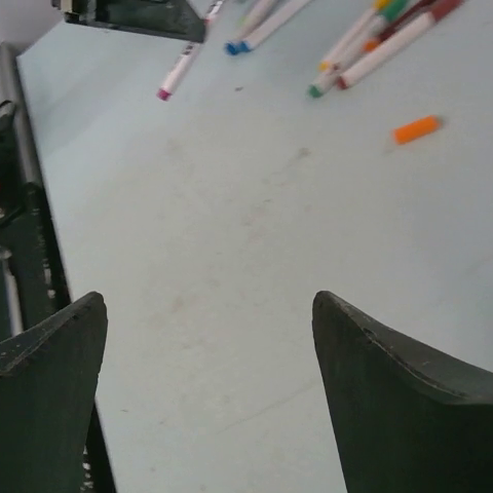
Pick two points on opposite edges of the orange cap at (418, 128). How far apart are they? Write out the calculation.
Physical span ≈ 3.7 cm
Endpoints: (394, 138), (440, 120)
Apparent span = √((440 − 394)² + (138 − 120)²) = 49 px
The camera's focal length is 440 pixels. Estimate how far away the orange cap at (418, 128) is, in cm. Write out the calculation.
Distance = focal length × physical span / apparent span = 440 × 3.7 / 49 = 33.2 cm
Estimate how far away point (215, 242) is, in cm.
39.5
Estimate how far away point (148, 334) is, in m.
0.390
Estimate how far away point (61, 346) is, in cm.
10.4
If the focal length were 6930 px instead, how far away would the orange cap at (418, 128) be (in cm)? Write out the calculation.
Distance = focal length × physical span / apparent span = 6930 × 3.7 / 49 = 523.3 cm
